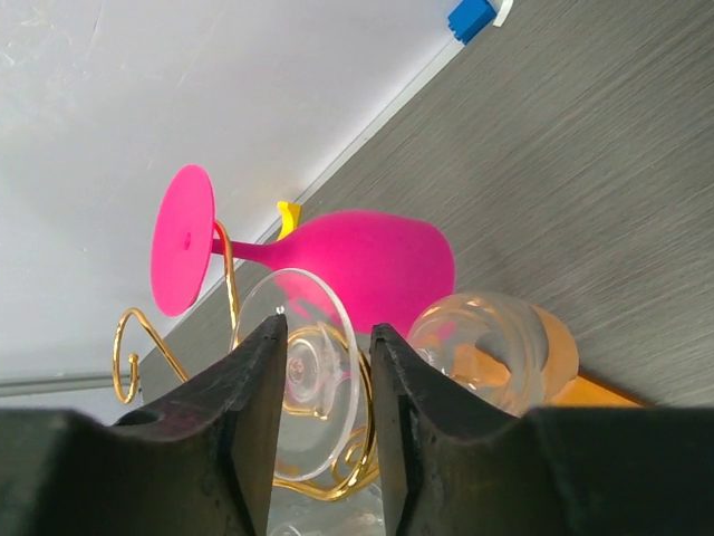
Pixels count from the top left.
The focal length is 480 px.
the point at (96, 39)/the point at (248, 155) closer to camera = the point at (96, 39)
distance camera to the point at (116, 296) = 801 millimeters
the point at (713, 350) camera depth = 366 millimeters
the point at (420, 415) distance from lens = 74 millimeters
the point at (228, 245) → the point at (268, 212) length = 521 millimeters
